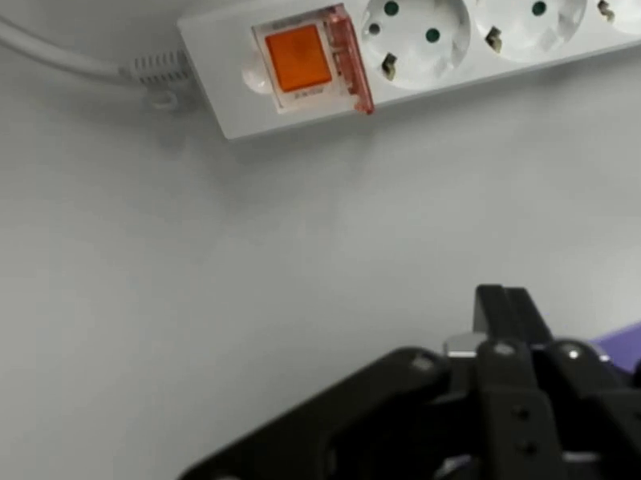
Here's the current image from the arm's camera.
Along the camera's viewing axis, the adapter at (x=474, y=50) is 22.3 cm out.
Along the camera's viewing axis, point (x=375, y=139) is 29.0 cm out.
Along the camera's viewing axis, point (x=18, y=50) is 25.9 cm out.
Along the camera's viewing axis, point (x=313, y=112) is 24.3 cm out.
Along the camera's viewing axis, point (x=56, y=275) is 34.5 cm out.
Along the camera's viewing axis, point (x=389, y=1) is 22.7 cm out.
